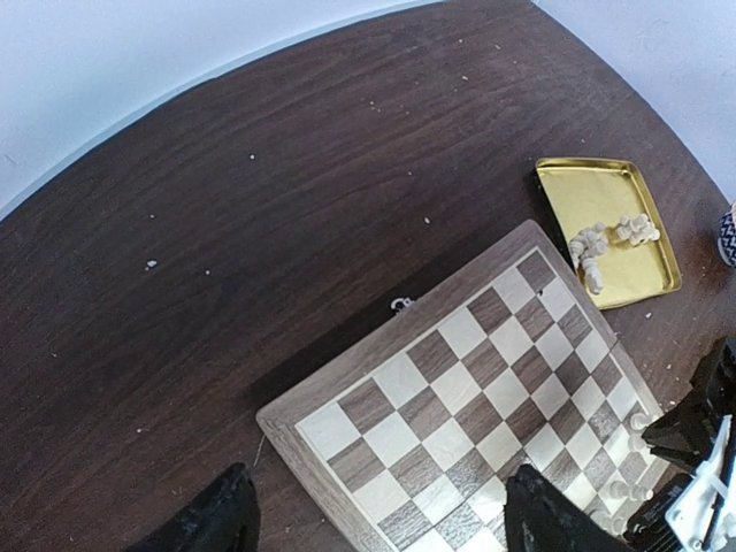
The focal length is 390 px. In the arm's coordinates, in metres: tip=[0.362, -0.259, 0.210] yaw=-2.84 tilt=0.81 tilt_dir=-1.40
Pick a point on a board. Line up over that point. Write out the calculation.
Board: at (501, 373)
Where the gripper would land: (348, 453)
Offset right in the image ≈ 0.117 m
Offset up in the image ≈ 0.058 m
Image right, in the arm's axes = (cos(yaw), sin(yaw)) = (cos(-2.84), sin(-2.84)) = (-0.955, -0.297)
Image up, in the arm's axes = (-sin(yaw), cos(yaw)) = (0.297, -0.955)
Move = offset right · image right + offset up · image up = 0.117 · (-0.955, -0.297) + 0.058 · (0.297, -0.955) = (-0.095, -0.090) m
Goal = tip + move = (0.362, -0.259) + (-0.095, -0.090) = (0.267, -0.349) m
Length of the move = √((-0.095)² + (-0.090)²) = 0.131 m
Already lined up (within 0.02 m)? 0.131 ≥ 0.02, so no
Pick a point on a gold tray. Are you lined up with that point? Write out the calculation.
Gold tray: at (589, 190)
Where the gripper would land: (348, 453)
Offset right in the image ≈ 0.271 m
Offset up in the image ≈ 0.269 m
Image right, in the arm's axes = (cos(yaw), sin(yaw)) = (cos(-2.84), sin(-2.84)) = (-0.955, -0.297)
Image up, in the arm's axes = (-sin(yaw), cos(yaw)) = (0.297, -0.955)
Move = offset right · image right + offset up · image up = 0.271 · (-0.955, -0.297) + 0.269 · (0.297, -0.955) = (-0.179, -0.337) m
Goal = tip + move = (0.362, -0.259) + (-0.179, -0.337) = (0.183, -0.596) m
Length of the move = √((-0.179)² + (-0.337)²) = 0.382 m
Lined up (within 0.02 m)? 0.382 ≥ 0.02, so no
